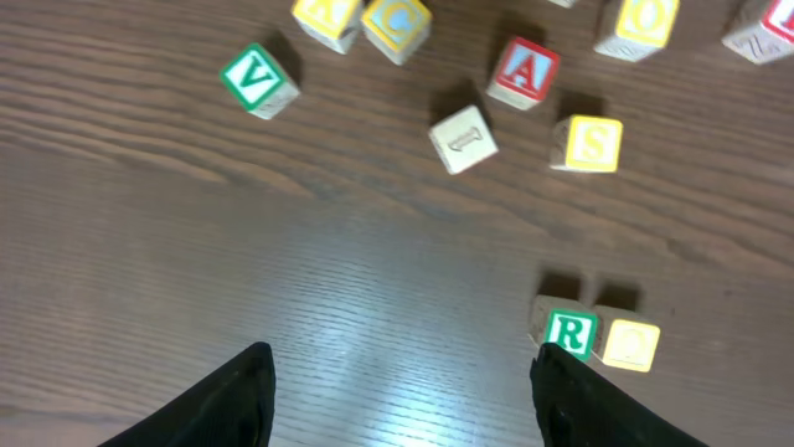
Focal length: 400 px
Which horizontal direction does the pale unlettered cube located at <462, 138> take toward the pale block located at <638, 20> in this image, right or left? right
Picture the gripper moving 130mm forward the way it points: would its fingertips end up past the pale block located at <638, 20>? no
